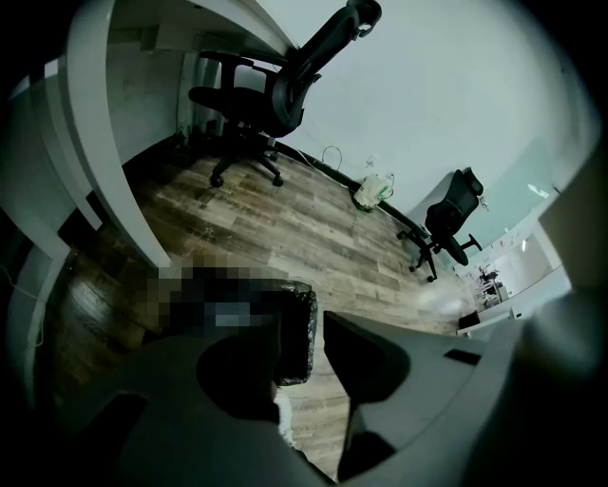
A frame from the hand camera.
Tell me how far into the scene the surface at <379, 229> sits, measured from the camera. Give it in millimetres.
around 1243 millimeters

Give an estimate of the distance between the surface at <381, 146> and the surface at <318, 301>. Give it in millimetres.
around 1346 millimeters

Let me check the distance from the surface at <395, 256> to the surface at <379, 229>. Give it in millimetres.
around 282 millimeters

